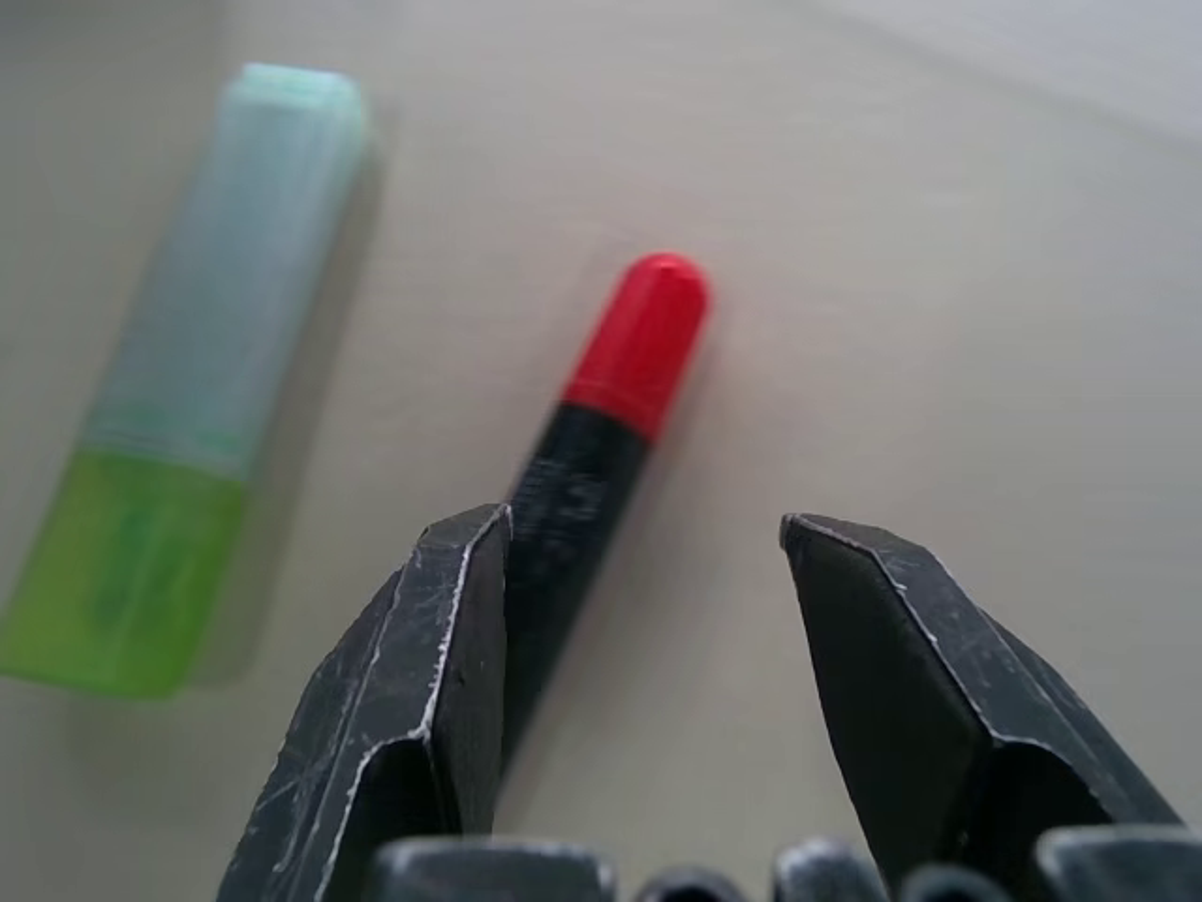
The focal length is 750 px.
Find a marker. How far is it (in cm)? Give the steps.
Position in the image: (577, 480)
Edge pixels: (519, 477), (618, 522)
Size in pixels = √((618 - 519)² + (522 - 477)²) = 109 px
Real size ≈ 1.8 cm
Depth = focal length · real size / size in pixels = 750 · 1.8 / 109 = 12.4 cm
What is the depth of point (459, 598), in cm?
7.0
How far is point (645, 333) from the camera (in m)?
0.127
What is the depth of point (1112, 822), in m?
0.054
